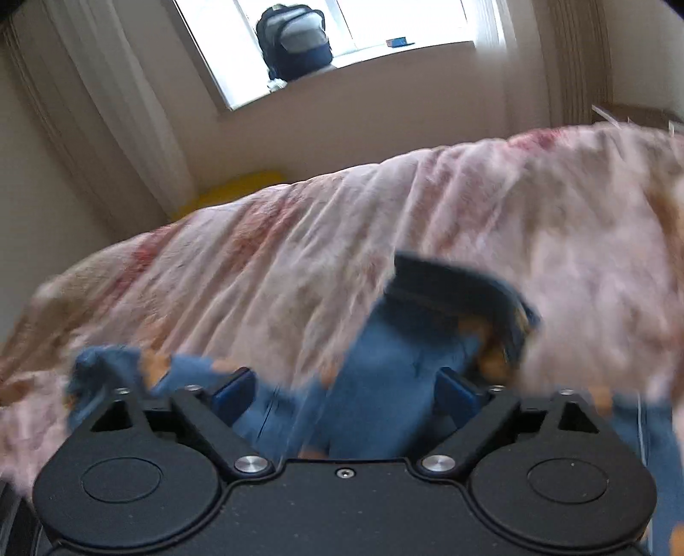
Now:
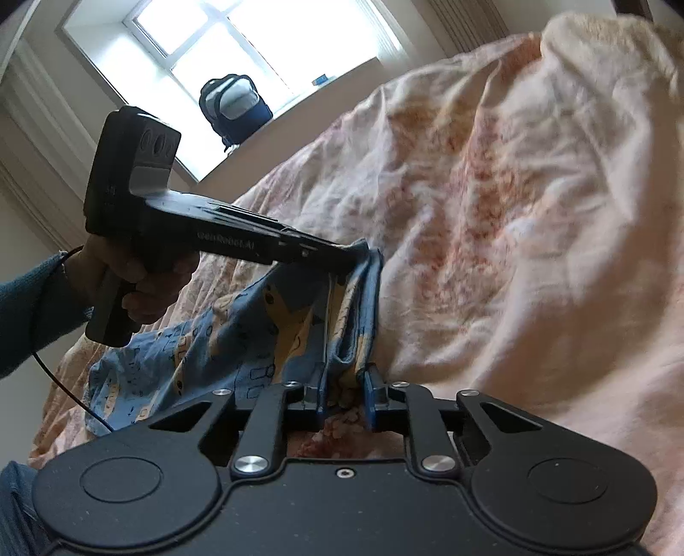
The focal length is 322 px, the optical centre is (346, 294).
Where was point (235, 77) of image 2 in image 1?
[307, 9]
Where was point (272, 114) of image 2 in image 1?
[332, 60]
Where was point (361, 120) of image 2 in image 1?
[590, 164]
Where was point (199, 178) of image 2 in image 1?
[233, 107]
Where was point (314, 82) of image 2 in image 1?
[390, 43]
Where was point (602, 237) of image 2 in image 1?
out of view
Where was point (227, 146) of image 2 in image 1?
[271, 80]
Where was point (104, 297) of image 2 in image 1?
out of view
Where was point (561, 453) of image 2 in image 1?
on the gripper
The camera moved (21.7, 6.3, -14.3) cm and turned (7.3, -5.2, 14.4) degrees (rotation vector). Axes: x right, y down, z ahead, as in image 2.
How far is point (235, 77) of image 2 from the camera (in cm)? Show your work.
In image 1: (307, 9)
Lens distortion: too large to triangulate
Depth by eye ≈ 139.2 cm
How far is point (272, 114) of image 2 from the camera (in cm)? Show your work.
In image 1: (332, 60)
Lens distortion: too large to triangulate
Depth by eye ≈ 163.3 cm
